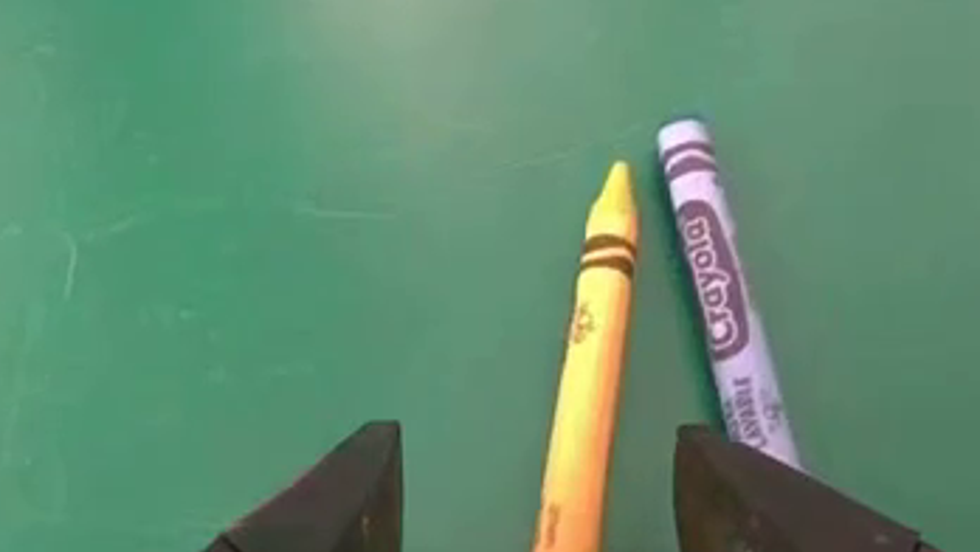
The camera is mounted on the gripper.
**In the camera image, is it false that the blue crayon at column 725, row 297 isn't on the yellow crayon at column 570, row 460's left?**
no

**Suppose the picture is drawn on a screen starting at its bottom row. Which shows up first, the blue crayon at column 725, row 297 or the yellow crayon at column 570, row 460?**
the yellow crayon

**For an observer opposite the camera and looking at it, does the yellow crayon at column 570, row 460 appear to the left of the blue crayon at column 725, row 297?**
no

